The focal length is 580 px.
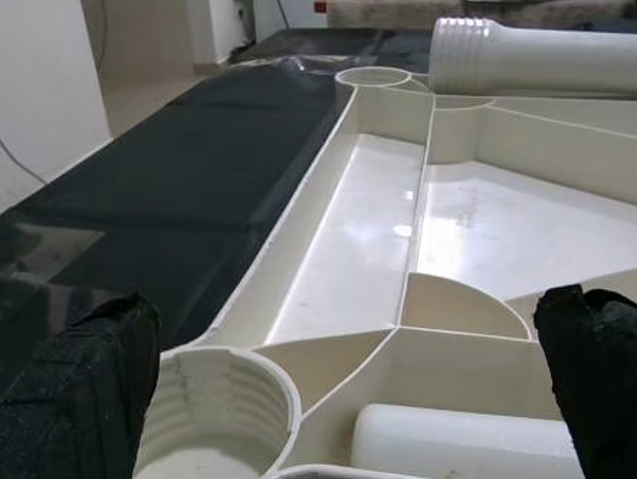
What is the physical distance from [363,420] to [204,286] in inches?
4.51

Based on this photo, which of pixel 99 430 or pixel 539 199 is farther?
pixel 539 199

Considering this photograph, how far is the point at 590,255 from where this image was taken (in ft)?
0.784

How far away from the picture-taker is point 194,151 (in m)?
0.369

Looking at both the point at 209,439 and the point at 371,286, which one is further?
the point at 371,286

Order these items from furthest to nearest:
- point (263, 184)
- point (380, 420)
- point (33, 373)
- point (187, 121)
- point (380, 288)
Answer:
point (187, 121) > point (263, 184) > point (380, 288) > point (380, 420) > point (33, 373)

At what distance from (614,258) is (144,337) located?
0.673 ft

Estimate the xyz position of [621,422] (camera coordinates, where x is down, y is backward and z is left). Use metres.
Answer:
(0.025, -0.079, -0.041)

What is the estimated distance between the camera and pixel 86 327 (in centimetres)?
8.6

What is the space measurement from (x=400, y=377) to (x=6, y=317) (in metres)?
0.154

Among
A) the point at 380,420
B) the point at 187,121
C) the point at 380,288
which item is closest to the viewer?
the point at 380,420

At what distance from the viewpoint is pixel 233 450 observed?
0.147 metres

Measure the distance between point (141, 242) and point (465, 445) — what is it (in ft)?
0.611

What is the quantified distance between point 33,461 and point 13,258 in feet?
0.744

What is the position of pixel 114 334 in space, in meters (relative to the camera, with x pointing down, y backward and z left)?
(0.014, -0.084, 0.030)

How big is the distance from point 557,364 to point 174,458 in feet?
0.321

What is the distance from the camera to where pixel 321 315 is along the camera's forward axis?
0.677 ft

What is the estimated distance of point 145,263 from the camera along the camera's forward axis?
0.249m

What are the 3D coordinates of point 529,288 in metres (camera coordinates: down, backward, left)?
(0.018, -0.217, -0.078)

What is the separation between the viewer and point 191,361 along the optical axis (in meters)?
0.151

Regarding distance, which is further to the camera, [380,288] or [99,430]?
[380,288]

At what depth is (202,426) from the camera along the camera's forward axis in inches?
6.00

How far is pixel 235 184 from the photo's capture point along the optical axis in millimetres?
320
